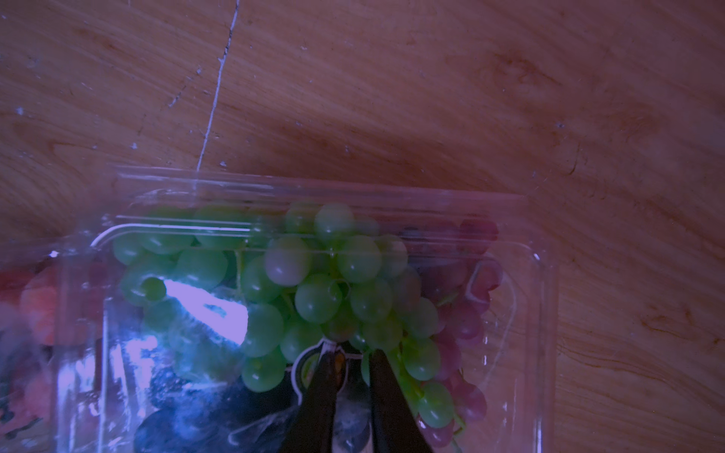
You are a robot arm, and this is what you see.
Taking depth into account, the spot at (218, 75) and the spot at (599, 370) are 14.3in apart.
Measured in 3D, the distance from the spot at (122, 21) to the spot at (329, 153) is 6.0in.
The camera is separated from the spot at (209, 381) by 4.0in.
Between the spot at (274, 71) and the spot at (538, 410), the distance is 12.3in.
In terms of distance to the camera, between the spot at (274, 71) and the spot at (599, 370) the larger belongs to the spot at (599, 370).
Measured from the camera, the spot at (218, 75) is 6.7in away.
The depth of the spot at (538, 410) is 7.9in.
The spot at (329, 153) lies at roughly 7.1in from the camera.
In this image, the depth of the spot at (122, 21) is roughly 6.4in.
